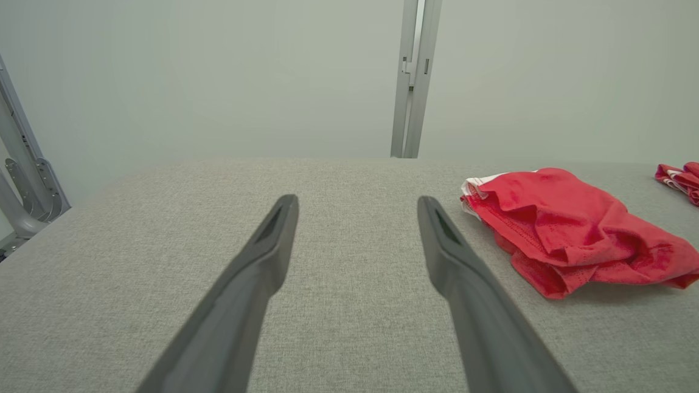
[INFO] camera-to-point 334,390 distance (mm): 195
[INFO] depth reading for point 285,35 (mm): 678
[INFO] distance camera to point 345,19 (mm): 664
